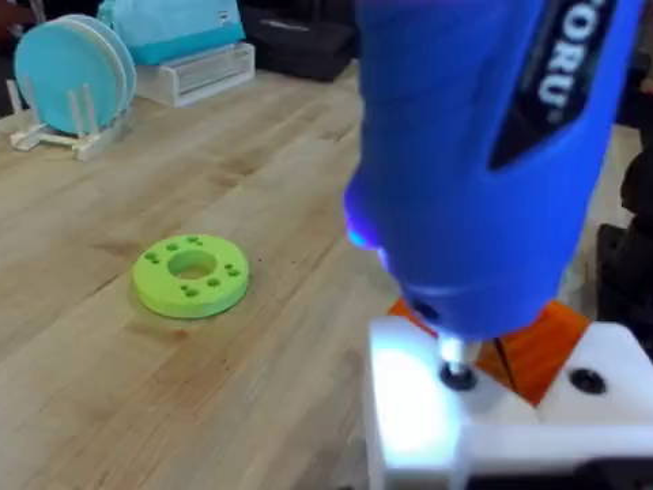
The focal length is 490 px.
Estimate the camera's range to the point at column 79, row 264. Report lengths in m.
I'd estimate 0.422 metres.
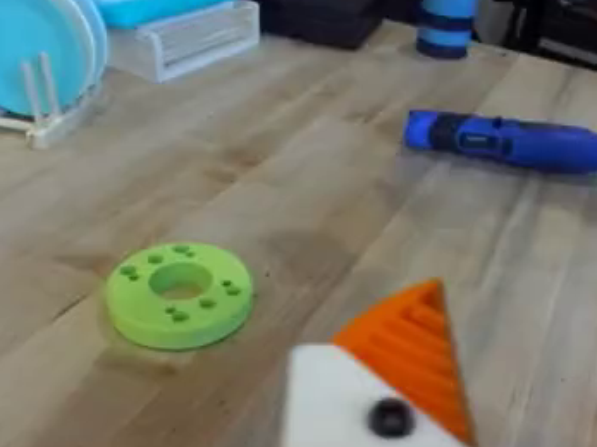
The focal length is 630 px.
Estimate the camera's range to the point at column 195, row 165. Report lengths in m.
I'd estimate 0.574 metres.
